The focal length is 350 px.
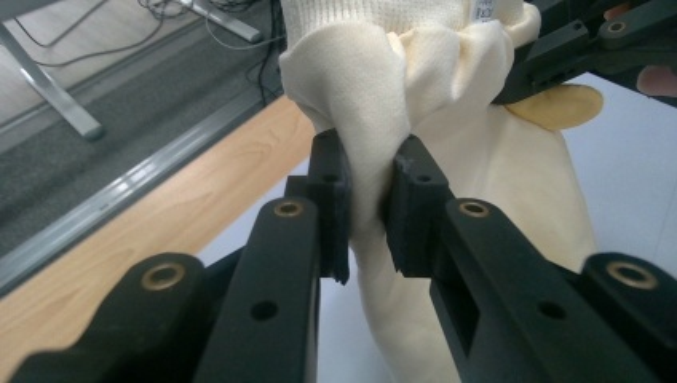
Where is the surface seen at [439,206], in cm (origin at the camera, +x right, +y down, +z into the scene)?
(2.5, 0.4, 8.5)

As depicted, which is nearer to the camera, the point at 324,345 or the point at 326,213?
the point at 326,213

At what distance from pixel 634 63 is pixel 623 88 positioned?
39.1 centimetres

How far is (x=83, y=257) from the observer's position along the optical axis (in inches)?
11.63

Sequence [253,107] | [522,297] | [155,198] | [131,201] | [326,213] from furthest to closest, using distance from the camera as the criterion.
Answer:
[253,107] → [131,201] → [155,198] → [326,213] → [522,297]

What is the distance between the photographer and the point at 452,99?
0.115 metres

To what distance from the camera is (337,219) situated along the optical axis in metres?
0.086

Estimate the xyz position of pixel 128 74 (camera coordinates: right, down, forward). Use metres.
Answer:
(-0.810, -0.454, 1.333)

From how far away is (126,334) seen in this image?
0.051m

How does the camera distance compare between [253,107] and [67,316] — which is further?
[253,107]

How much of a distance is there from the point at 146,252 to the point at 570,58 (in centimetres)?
32.5

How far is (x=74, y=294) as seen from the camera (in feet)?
0.913

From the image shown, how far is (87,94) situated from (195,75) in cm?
38.8

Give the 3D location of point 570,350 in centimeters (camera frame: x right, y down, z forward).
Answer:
(3.1, 2.1, 4.6)

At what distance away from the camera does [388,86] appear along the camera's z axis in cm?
9.8

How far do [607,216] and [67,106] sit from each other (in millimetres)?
1487

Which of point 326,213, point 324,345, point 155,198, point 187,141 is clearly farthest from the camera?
point 187,141

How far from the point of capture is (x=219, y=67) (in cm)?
138.2

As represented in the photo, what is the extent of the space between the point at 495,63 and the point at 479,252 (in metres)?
0.085

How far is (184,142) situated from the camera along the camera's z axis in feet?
3.777

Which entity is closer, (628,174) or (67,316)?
(67,316)

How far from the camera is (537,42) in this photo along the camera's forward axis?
136 mm

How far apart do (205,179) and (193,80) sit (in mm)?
1145
